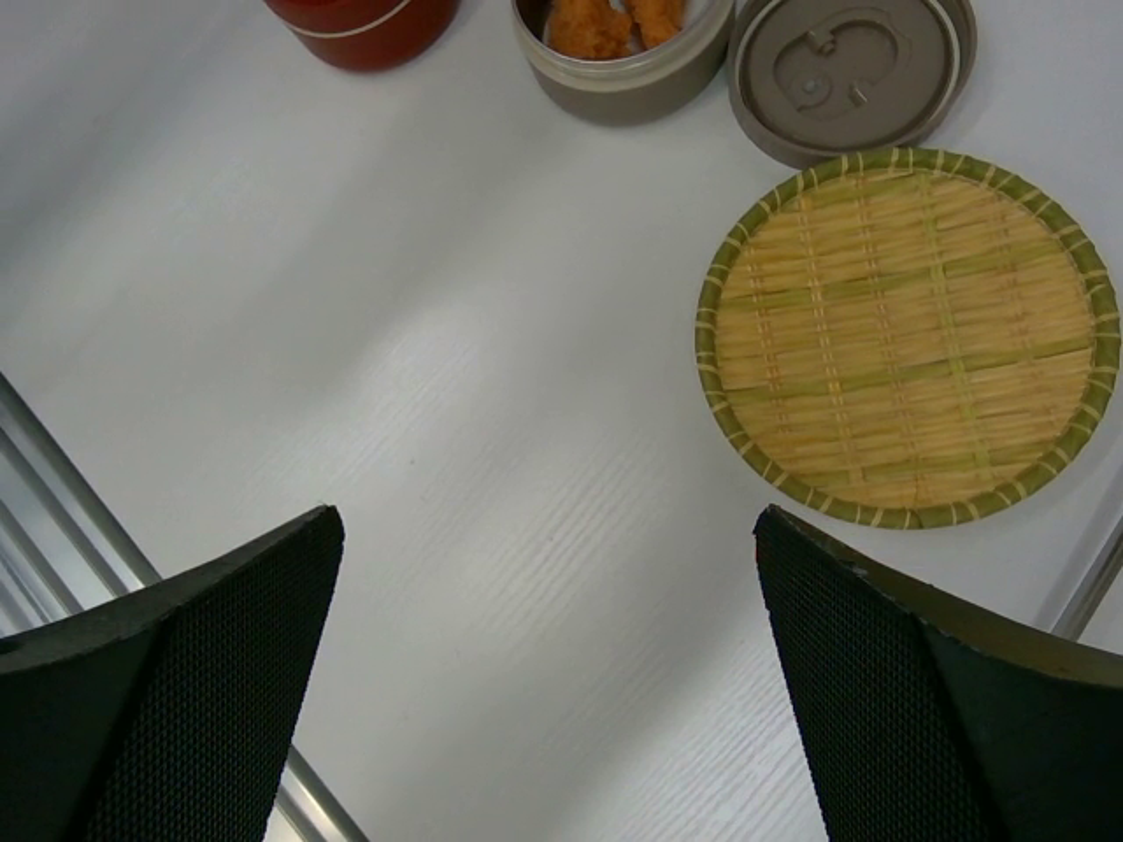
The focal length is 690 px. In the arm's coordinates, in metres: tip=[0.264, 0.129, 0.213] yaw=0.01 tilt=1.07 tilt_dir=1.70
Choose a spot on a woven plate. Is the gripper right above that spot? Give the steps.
Woven plate: at (906, 332)
Where the gripper would land: (634, 540)
Gap right in the image ≈ 0.131 m
Gap up in the image ≈ 0.096 m
Image right, in the arm's axes = (cos(yaw), sin(yaw)) = (cos(0.01), sin(0.01)) = (1.000, 0.010)
Image up, in the arm's axes = (-sin(yaw), cos(yaw)) = (-0.010, 1.000)
Move = gap right * image right + gap up * image up = 0.131 * (1.000, 0.010) + 0.096 * (-0.010, 1.000) = (0.130, 0.097) m
Goal = tip + move = (0.264, 0.129) + (0.130, 0.097) = (0.394, 0.226) m
Length of the move = sqrt(0.130^2 + 0.097^2) = 0.162 m
Lined up (within 0.02 m)? 0.162 >= 0.02, so no
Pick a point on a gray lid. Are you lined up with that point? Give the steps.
Gray lid: at (850, 69)
Where the gripper would land: (634, 540)
Gap right in the image ≈ 0.116 m
Gap up in the image ≈ 0.239 m
Image right, in the arm's axes = (cos(yaw), sin(yaw)) = (cos(0.01), sin(0.01)) = (1.000, 0.010)
Image up, in the arm's axes = (-sin(yaw), cos(yaw)) = (-0.010, 1.000)
Move = gap right * image right + gap up * image up = 0.116 * (1.000, 0.010) + 0.239 * (-0.010, 1.000) = (0.114, 0.240) m
Goal = tip + move = (0.264, 0.129) + (0.114, 0.240) = (0.378, 0.369) m
Length of the move = sqrt(0.114^2 + 0.240^2) = 0.266 m
Lined up (within 0.02 m)? 0.266 >= 0.02, so no
